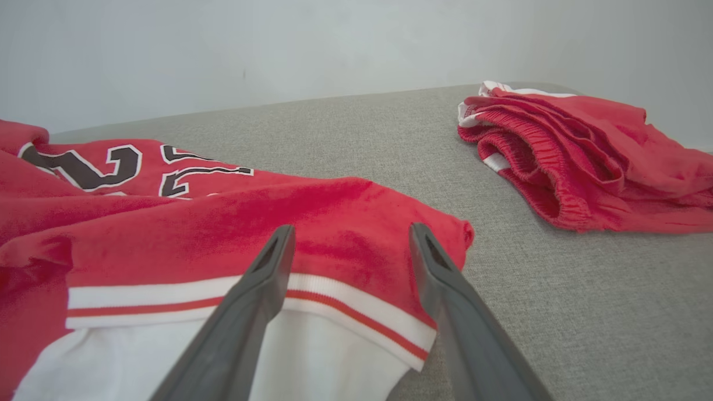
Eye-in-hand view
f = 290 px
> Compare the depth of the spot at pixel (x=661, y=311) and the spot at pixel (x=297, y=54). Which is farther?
the spot at pixel (x=297, y=54)
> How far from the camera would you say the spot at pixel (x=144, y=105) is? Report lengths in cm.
roughly 54.1 cm
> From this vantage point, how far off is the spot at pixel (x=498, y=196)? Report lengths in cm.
roughly 19.1 cm
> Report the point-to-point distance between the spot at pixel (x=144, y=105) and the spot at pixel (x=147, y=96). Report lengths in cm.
roughly 1.9 cm
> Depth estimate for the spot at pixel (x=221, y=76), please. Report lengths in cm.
roughly 52.2 cm
